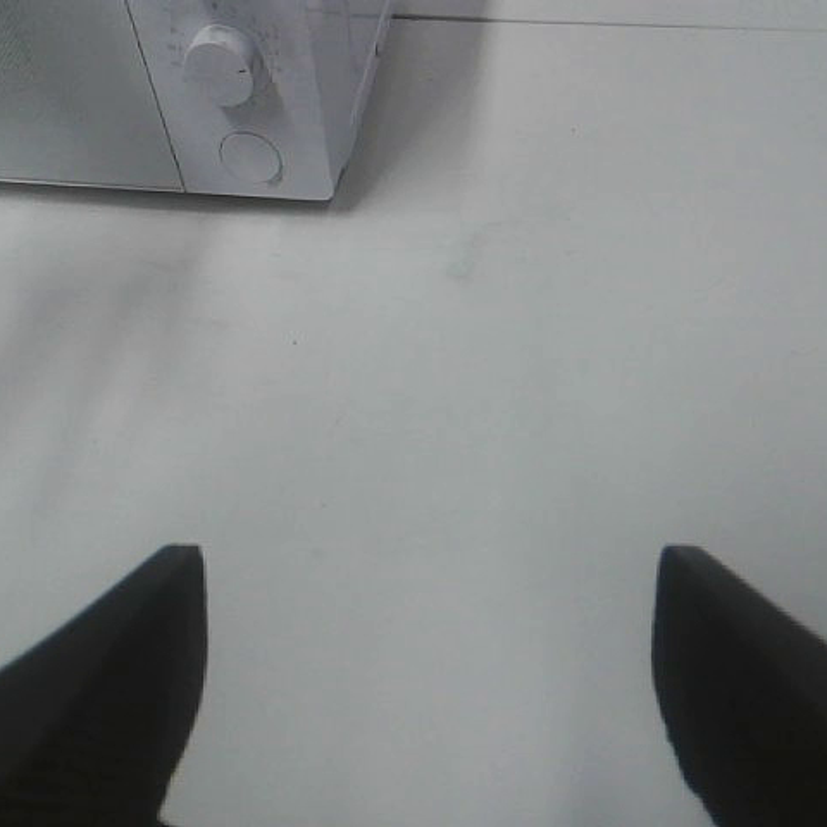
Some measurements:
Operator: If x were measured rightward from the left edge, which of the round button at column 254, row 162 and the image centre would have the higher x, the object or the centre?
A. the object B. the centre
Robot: B.
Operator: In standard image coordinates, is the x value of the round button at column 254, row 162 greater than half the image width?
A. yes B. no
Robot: B.
